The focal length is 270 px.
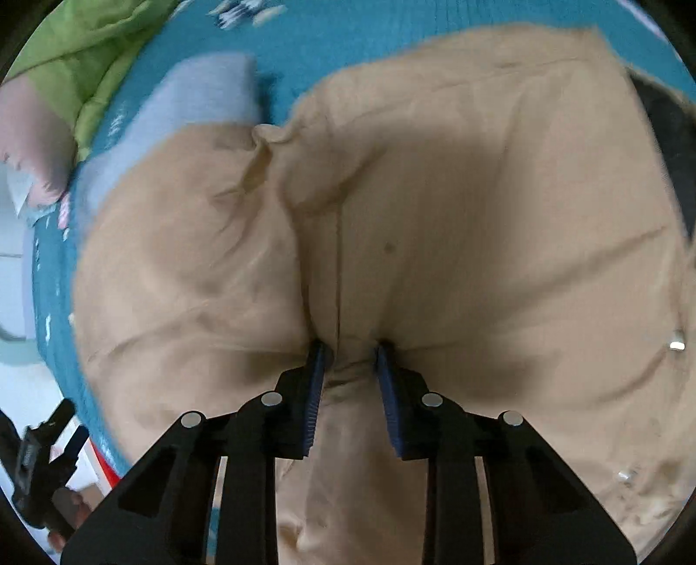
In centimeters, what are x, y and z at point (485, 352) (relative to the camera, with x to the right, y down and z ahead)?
(5.7, 2.9, 9.8)

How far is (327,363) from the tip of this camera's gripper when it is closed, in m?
0.021

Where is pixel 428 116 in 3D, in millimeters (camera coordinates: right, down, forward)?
(36, -73, 98)

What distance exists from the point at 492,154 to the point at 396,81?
56mm

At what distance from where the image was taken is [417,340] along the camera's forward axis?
0.342ft

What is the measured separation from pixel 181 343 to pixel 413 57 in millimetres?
191

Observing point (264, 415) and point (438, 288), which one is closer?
point (264, 415)

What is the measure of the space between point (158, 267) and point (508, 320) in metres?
0.165

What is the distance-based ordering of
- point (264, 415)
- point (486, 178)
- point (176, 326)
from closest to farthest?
point (264, 415) → point (486, 178) → point (176, 326)

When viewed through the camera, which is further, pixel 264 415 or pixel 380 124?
pixel 380 124

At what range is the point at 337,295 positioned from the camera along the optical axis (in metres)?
0.108

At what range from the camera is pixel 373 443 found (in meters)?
0.106

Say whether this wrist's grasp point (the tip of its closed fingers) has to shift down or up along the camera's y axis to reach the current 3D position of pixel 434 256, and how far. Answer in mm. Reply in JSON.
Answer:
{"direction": "up", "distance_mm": 47}

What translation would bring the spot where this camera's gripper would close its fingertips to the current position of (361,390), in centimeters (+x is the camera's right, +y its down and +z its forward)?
(0.5, 1.0, -2.0)

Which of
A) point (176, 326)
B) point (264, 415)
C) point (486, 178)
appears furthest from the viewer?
point (176, 326)

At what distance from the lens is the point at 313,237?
4.27 inches

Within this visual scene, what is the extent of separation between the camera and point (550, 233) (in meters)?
0.090

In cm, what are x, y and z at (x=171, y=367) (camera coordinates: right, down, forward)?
(-10.0, 4.8, 12.4)

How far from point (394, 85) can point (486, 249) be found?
85 millimetres

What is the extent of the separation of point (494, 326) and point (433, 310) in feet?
0.090

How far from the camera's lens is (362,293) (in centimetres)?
10.7

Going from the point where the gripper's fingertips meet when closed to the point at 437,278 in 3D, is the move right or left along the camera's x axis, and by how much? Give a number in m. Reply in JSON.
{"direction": "right", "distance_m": 0.034}

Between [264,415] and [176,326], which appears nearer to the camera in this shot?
[264,415]

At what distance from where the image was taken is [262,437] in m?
0.060

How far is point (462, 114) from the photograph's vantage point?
95mm

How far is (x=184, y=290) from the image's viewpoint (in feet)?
0.371

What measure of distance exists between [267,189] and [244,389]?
0.306 feet
